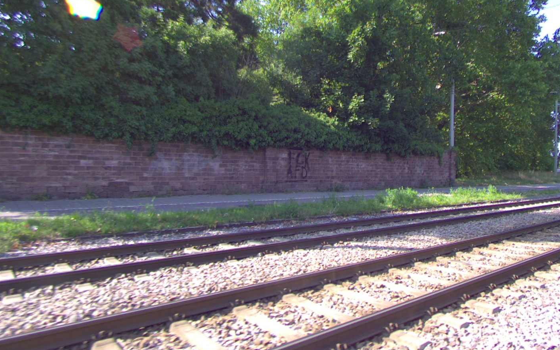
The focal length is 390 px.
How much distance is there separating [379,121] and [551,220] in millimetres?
9941

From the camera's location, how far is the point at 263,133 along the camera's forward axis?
52.7 ft

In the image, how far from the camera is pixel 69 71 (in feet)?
40.2

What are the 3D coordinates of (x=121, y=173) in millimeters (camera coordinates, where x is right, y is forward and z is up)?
(-5323, 13697, 54)

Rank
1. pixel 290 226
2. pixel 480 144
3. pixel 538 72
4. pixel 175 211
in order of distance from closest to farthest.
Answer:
pixel 290 226, pixel 175 211, pixel 538 72, pixel 480 144

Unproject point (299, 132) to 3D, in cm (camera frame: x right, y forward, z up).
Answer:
(86, 1744, 182)

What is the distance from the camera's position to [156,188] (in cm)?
1433

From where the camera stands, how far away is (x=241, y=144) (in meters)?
16.2

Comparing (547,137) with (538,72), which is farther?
(547,137)

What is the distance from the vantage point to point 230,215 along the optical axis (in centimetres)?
1004

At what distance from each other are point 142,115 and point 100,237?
22.1 ft

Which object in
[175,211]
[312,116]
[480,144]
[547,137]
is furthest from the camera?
[547,137]

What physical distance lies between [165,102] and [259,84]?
450cm

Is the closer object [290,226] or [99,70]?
[290,226]

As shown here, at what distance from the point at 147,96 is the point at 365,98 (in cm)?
1304

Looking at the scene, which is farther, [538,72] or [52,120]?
[538,72]

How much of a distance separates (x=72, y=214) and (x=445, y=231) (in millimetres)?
8697

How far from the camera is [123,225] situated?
8.39 meters

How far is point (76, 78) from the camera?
1224 centimetres

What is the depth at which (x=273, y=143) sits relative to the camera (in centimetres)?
1688

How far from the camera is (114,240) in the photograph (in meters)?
7.73

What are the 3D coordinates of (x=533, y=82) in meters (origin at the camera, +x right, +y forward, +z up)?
(17.07, 25.41, 5.99)

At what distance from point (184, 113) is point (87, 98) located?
10.1ft
